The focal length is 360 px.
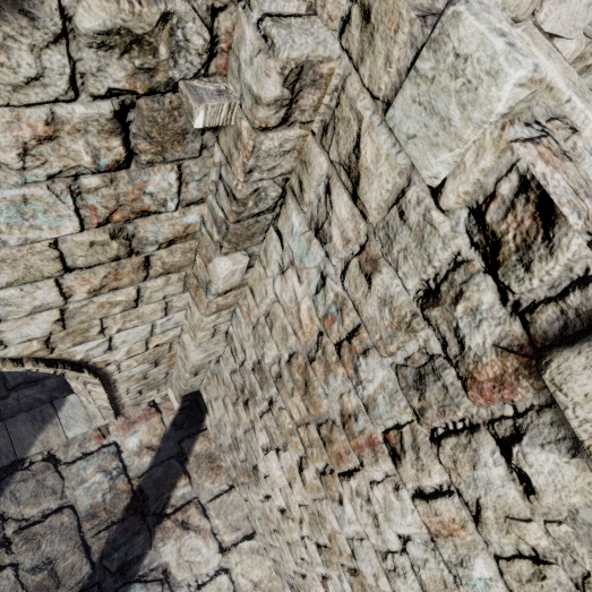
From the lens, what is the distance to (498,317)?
51.6 inches

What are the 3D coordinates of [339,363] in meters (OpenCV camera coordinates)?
(0.29, 0.45, 2.39)

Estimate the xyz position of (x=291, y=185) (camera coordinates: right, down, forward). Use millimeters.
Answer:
(-23, -690, 2269)

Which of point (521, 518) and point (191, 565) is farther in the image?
point (191, 565)

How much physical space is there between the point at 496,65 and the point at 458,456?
63.4 inches

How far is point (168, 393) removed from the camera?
6.78m

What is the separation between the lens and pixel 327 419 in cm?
275

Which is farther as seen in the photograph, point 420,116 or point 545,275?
point 420,116

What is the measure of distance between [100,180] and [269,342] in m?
1.83

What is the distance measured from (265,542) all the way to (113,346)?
4.32 m

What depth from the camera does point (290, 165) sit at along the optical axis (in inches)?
84.5

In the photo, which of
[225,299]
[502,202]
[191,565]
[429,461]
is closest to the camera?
[502,202]

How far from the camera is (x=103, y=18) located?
1.41 meters

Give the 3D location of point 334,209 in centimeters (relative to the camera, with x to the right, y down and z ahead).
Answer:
(22, -47, 198)

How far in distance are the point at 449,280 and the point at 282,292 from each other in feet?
4.99

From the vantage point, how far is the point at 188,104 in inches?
69.4

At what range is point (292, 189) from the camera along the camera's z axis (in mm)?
2275

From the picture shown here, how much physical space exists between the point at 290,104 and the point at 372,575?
338 centimetres

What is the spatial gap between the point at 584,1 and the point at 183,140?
2.93 m

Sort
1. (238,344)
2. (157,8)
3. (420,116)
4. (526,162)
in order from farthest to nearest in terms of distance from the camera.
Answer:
(238,344), (157,8), (420,116), (526,162)

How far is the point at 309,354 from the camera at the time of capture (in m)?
2.71

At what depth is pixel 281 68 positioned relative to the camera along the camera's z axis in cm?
154

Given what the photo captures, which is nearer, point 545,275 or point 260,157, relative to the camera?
point 545,275
